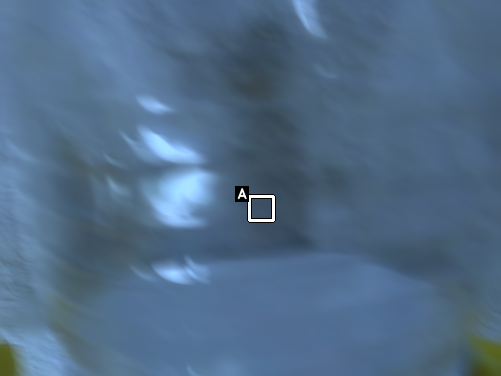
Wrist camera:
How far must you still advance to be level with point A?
0.7 inches along the approach axis.
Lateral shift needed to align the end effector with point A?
Roughly 0.3 inches to the right for point A.
